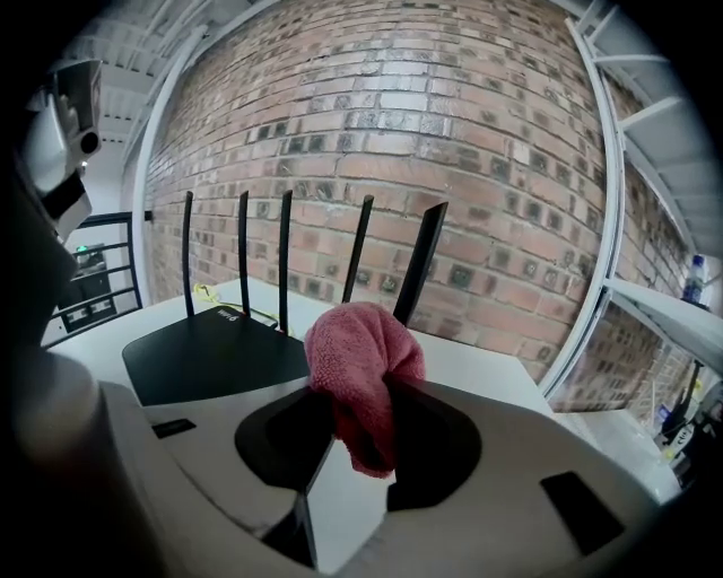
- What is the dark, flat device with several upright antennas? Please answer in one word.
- Router
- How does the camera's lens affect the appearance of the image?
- The image shows strong wide-angle distortion, with curved lines and dark corners.
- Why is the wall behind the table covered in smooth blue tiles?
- The wall behind the table is not covered in blue tiles; it is made of reddish brick.
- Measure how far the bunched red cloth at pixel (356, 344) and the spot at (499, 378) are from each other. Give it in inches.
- 14in
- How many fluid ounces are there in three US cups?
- There are 24 US fluid ounces in three US cups.
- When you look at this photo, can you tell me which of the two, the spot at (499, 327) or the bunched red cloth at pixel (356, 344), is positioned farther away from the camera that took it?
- The spot at (499, 327)
